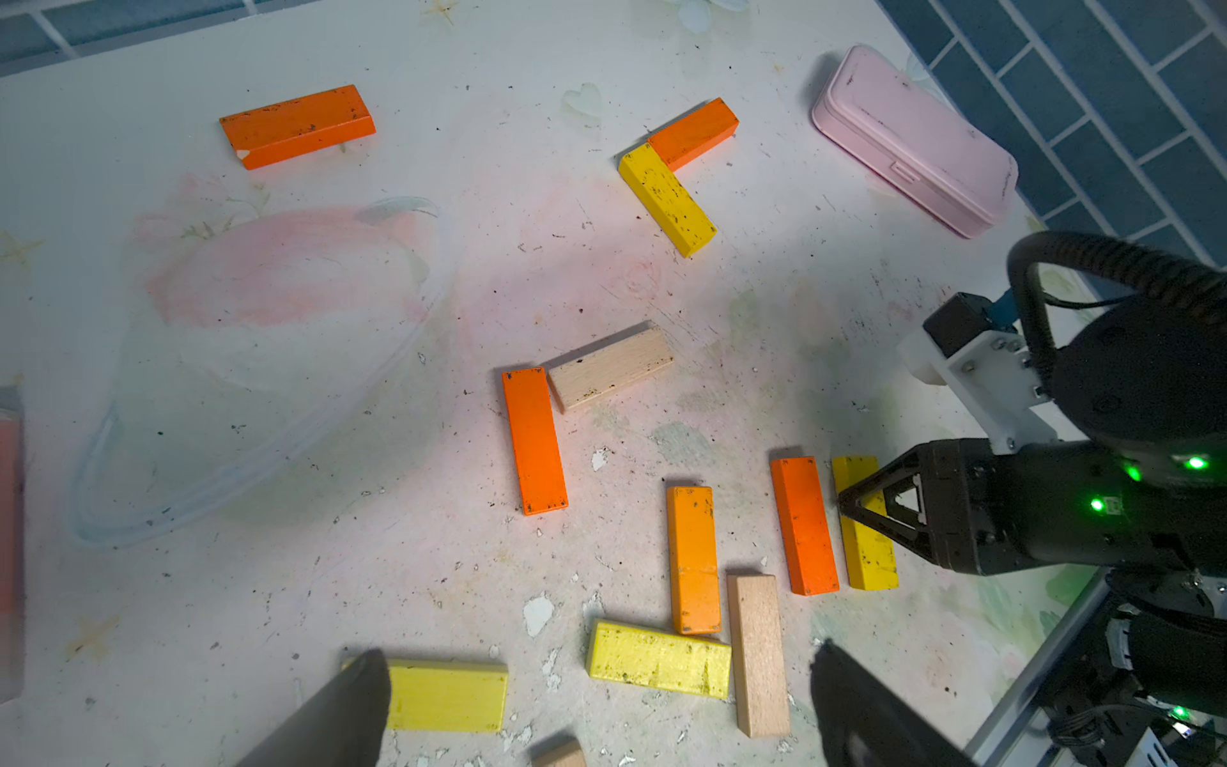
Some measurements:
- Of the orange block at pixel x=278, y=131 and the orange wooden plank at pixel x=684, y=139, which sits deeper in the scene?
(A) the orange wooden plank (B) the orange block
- A
